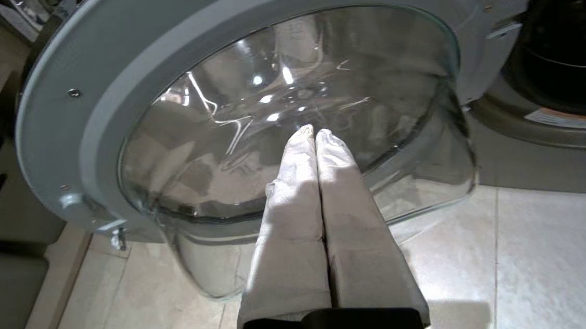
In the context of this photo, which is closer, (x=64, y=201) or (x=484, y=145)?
(x=64, y=201)

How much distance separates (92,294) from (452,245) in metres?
1.051

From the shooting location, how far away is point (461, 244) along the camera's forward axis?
0.889m

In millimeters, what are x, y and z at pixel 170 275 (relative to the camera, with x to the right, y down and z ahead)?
(-360, 327, 989)

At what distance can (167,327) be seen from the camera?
0.940 metres

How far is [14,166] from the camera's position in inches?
33.31

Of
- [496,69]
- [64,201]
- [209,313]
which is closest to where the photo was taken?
[64,201]

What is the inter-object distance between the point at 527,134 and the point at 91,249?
47.95 inches

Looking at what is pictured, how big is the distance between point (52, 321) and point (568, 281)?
1.391m

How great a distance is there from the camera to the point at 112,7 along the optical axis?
0.179 metres

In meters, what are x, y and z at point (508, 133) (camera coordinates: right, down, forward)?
(0.414, -0.060, 0.656)

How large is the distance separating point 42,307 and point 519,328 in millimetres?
1293

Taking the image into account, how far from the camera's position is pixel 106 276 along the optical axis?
1.025 metres

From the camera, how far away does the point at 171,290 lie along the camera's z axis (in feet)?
3.195

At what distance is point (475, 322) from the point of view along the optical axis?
0.823 metres

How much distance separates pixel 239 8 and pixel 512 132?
2.100 feet

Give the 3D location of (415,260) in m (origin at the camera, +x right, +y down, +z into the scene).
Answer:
(0.320, 0.250, 0.892)

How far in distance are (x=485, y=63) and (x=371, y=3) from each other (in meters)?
0.238

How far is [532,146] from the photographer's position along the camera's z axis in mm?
678

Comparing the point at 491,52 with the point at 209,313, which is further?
the point at 209,313

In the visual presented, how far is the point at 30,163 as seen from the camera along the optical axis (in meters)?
0.260

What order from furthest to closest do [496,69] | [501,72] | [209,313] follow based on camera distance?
[209,313], [501,72], [496,69]

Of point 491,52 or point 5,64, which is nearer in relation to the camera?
point 491,52
